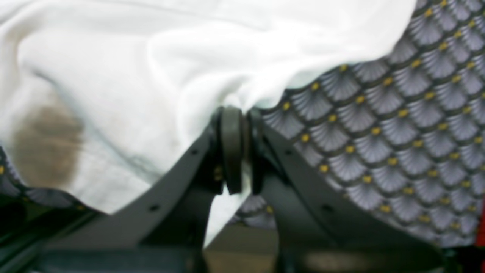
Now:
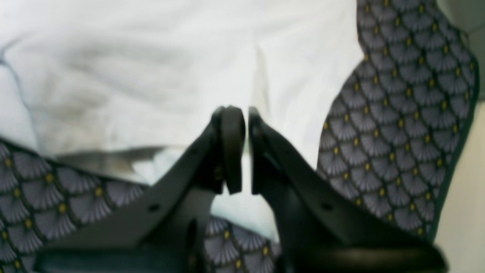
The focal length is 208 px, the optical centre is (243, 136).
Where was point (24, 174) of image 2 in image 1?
out of view
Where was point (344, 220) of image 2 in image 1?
on the gripper
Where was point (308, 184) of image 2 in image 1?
on the gripper
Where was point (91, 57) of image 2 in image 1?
out of view
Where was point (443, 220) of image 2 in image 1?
out of view
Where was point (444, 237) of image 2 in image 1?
out of view
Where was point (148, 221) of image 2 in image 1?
on the gripper
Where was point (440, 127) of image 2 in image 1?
out of view
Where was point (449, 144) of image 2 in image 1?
out of view
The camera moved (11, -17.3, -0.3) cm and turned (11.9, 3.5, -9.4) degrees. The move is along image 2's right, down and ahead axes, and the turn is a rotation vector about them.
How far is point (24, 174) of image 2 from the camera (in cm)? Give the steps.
Match in image 1: out of view, so can't triangulate
Depth ≈ 16.2 cm
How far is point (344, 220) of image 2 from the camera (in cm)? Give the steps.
Match in image 1: it moves with the camera, so can't triangulate
Depth ≈ 5.3 cm
